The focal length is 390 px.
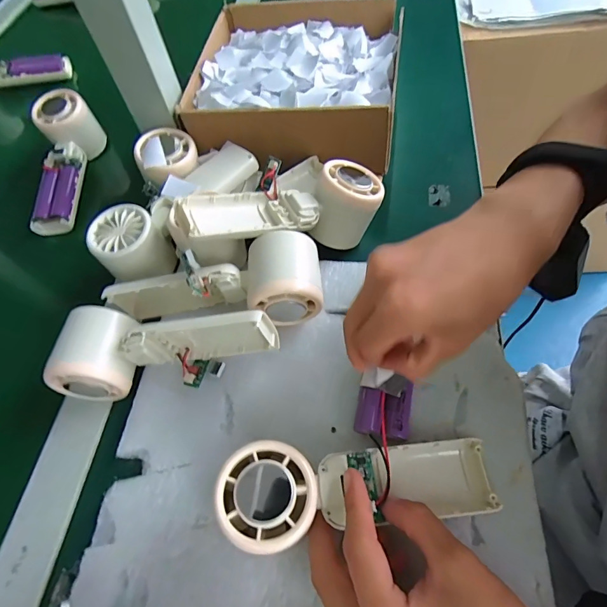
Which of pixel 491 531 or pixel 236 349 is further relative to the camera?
pixel 236 349

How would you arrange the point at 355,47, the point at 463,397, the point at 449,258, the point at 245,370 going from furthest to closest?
the point at 355,47
the point at 245,370
the point at 463,397
the point at 449,258

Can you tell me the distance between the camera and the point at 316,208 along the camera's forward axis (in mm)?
316

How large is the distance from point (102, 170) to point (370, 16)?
14.33 inches

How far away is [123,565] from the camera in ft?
0.780

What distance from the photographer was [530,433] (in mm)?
337

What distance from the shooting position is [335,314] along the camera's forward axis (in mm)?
319

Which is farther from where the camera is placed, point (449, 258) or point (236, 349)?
point (236, 349)

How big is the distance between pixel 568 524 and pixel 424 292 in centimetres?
25.6

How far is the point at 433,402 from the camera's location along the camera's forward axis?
26.9 centimetres

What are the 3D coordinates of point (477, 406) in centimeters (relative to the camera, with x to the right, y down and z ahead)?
(12.1, 7.2, 26.4)

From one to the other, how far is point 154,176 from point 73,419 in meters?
0.221

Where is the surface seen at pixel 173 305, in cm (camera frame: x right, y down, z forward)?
(-11.0, 0.2, 33.3)

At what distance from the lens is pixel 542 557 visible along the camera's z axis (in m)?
0.220

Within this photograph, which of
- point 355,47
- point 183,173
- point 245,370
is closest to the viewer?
point 245,370

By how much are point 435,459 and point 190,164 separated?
326 millimetres

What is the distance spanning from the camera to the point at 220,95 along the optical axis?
1.254ft

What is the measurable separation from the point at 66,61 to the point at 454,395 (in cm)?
67.5

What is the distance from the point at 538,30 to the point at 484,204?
671 millimetres

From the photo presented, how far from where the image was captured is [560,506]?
0.998ft

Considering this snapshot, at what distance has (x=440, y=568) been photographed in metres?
0.179

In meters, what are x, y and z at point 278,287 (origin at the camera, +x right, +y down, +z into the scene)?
(-0.017, -0.011, 0.270)

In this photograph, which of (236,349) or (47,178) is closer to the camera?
(236,349)
